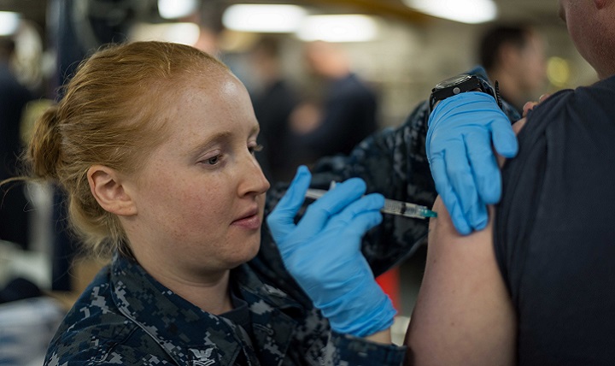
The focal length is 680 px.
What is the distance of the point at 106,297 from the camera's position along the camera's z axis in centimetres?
135

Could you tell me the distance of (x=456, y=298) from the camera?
3.45 feet

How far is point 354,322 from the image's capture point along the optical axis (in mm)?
1180

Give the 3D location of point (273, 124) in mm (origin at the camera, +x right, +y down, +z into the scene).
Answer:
(-266, -462, 5363)

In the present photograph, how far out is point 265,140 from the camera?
17.5 ft

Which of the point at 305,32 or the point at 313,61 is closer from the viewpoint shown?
the point at 313,61

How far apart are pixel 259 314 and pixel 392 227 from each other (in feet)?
1.26

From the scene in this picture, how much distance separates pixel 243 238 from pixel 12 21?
7583mm

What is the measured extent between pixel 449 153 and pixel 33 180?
96cm

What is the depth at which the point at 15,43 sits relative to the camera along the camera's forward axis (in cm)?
576

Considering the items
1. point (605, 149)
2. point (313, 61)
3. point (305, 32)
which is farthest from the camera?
point (305, 32)

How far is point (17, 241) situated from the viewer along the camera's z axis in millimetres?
5383

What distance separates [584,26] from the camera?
43.1 inches

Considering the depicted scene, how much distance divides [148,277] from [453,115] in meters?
0.67

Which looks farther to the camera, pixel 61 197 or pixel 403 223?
pixel 61 197

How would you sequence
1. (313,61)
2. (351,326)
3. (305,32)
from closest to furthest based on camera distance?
(351,326) < (313,61) < (305,32)

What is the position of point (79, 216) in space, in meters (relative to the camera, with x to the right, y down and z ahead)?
(-0.50, 0.07, 1.49)

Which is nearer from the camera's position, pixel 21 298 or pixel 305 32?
pixel 21 298

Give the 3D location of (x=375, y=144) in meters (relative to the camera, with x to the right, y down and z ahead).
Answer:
(0.17, -0.10, 1.74)

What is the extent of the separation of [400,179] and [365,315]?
543mm

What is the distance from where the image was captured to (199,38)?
3574mm

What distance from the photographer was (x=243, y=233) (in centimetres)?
133

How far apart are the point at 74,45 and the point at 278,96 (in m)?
3.21
